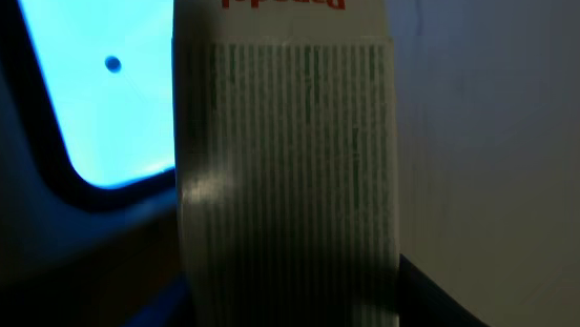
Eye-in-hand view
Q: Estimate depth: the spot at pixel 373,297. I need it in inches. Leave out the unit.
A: 3.1
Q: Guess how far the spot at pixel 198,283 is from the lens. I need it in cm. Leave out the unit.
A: 7.5
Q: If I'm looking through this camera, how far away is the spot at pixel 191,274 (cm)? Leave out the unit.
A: 7.5
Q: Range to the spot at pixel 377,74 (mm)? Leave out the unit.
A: 76
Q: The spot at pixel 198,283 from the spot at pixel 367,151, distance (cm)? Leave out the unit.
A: 4.7
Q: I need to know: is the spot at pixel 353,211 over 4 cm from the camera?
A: yes
